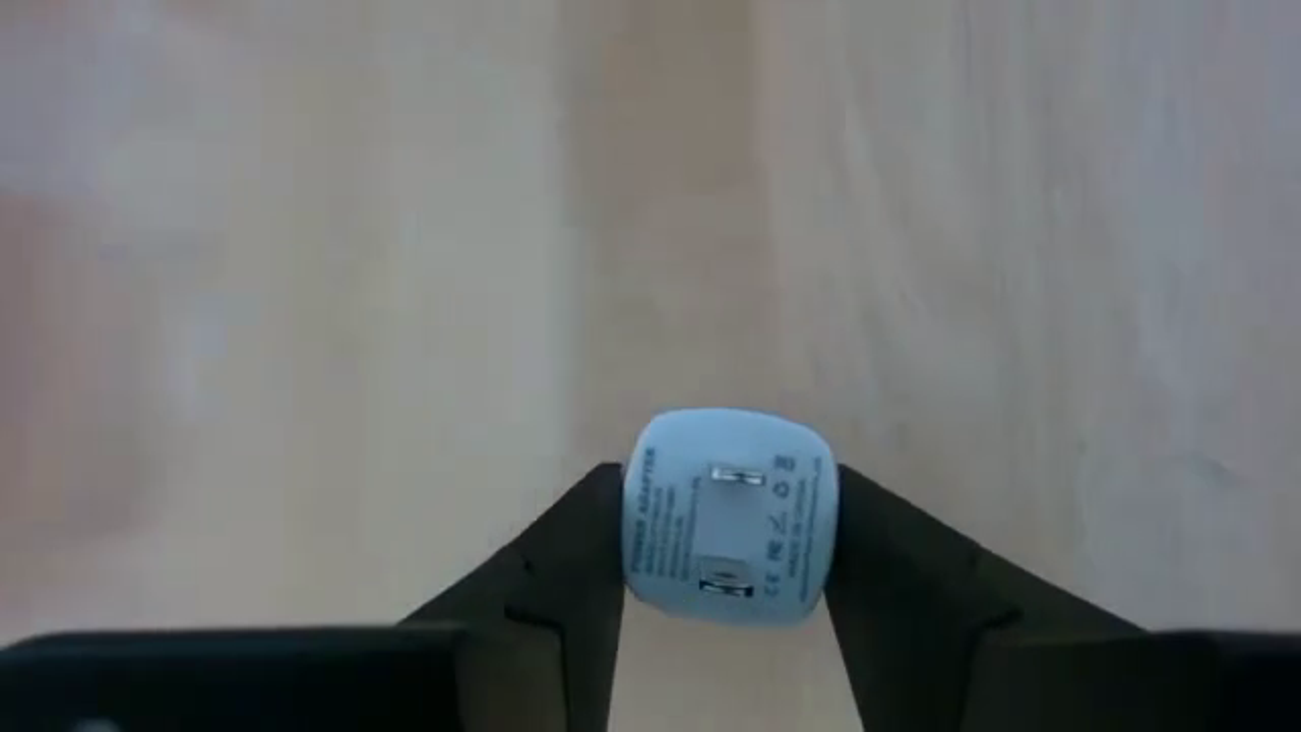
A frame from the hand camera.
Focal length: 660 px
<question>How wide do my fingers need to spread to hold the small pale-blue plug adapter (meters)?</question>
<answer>0.03</answer>
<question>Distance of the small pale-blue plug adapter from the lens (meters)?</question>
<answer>0.09</answer>
